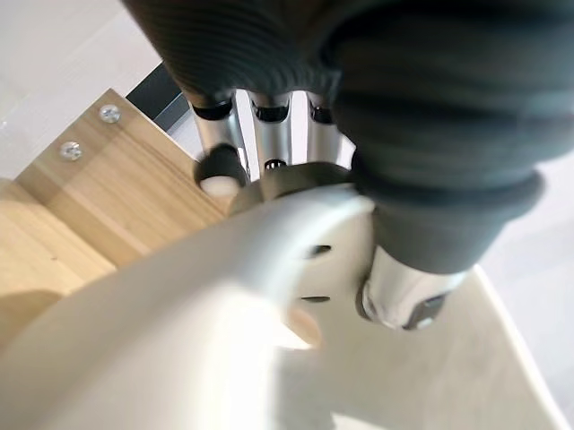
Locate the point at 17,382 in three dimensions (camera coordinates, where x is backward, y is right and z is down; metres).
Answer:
(-0.075, -0.078, 0.045)

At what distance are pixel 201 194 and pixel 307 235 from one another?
80 millimetres

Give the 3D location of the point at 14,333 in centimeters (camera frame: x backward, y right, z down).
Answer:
(-9.3, -9.8, 3.9)

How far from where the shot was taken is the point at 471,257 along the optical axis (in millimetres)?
65

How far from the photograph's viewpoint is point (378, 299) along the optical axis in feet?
0.284

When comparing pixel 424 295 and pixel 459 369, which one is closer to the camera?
pixel 424 295

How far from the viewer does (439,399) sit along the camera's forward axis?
4.78 inches

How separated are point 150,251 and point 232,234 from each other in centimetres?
5.9

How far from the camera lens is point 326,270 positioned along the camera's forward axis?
0.096 m

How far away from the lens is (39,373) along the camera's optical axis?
0.074 m

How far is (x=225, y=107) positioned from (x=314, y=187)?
5.0 cm

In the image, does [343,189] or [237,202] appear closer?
[343,189]

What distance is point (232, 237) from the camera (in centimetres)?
7.8

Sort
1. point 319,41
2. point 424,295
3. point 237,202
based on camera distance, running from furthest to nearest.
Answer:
point 237,202 → point 424,295 → point 319,41

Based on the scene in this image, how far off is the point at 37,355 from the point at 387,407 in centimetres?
14.7

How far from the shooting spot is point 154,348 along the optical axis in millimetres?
66

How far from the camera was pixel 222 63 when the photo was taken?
6.9 cm

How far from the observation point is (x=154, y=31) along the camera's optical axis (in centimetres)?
6.1

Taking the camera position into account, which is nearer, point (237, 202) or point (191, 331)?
point (191, 331)

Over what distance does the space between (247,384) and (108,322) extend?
0.058 metres

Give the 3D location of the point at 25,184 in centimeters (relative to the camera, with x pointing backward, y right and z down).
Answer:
(-11.5, -11.5, -1.6)

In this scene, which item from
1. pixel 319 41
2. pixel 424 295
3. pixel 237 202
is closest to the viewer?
pixel 319 41
